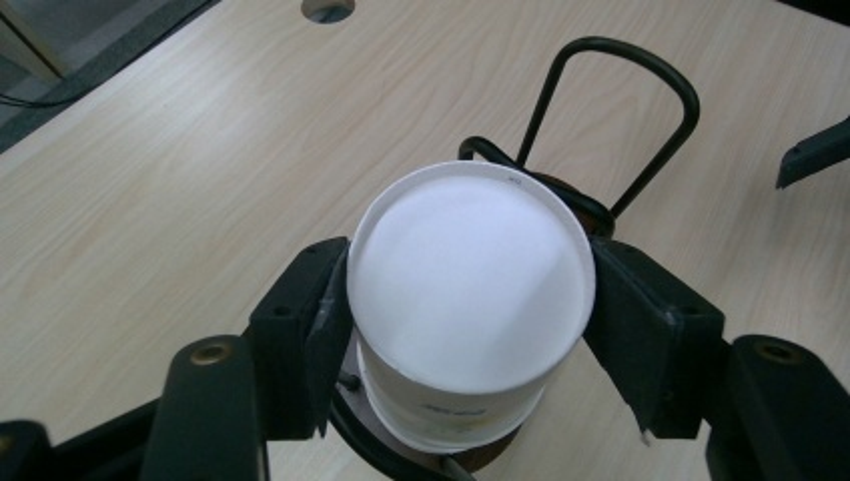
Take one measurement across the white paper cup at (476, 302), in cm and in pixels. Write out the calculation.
Actual size ≈ 4.8 cm
Edges: (357, 322), (594, 283)
Apparent size = √((594 - 357)² + (322 - 283)²) = 240 px
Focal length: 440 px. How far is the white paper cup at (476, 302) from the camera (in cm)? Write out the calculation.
Depth = focal length × actual size / apparent size = 440 × 4.8 / 240 = 8.8 cm
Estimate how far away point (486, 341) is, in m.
0.083
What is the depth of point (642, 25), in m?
0.384
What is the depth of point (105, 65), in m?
1.313
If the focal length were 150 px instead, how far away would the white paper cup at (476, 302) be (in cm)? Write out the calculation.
Depth = focal length × actual size / apparent size = 150 × 4.8 / 240 = 3.0 cm
